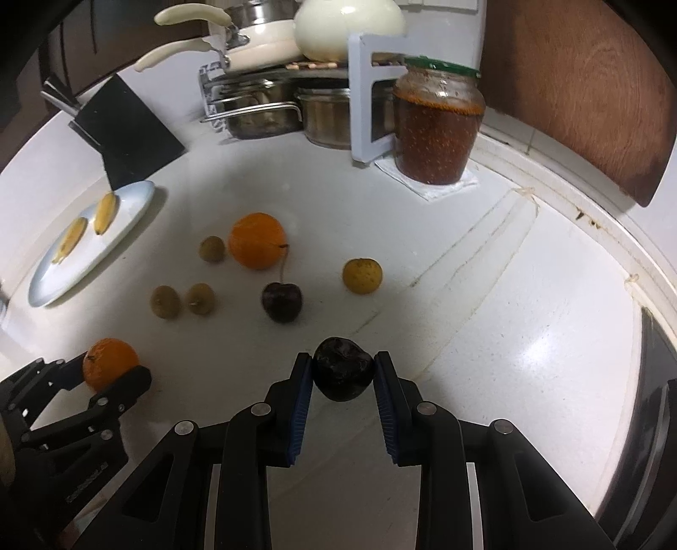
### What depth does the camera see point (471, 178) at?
approx. 28.5 centimetres

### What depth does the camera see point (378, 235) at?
approx. 22.6 centimetres

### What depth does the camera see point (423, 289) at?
approx. 19.0 centimetres

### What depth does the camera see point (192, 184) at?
approx. 31.0 centimetres

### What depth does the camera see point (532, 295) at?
approx. 18.2 centimetres

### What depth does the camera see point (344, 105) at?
approx. 27.6 centimetres

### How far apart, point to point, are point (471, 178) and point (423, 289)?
approx. 20.2 centimetres

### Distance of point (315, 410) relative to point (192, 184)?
approx. 34.6 centimetres

